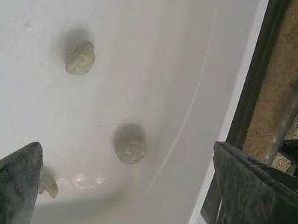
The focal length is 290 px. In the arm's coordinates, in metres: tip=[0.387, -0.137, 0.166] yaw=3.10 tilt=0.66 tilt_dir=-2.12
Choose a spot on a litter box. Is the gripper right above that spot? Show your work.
Litter box: pixel (264, 83)
Spot straight below the gripper: (74, 89)
Gap right in the image ~ 0.175 m
Gap up in the image ~ 0.004 m
Image right, in the arm's axes = (cos(yaw), sin(yaw)) = (cos(3.10), sin(3.10)) = (-0.999, 0.042)
Image up, in the arm's axes = (-sin(yaw), cos(yaw)) = (-0.042, -0.999)
Move = gap right * image right + gap up * image up = 0.175 * (-0.999, 0.042) + 0.004 * (-0.042, -0.999) = (-0.175, 0.003) m
New position = tip + move = (0.387, -0.137) + (-0.175, 0.003) = (0.212, -0.134) m
Length of the move = sqrt((-0.175)**2 + 0.003**2) = 0.175 m
Lined up (within 0.02 m)? 0.175 >= 0.02, so no
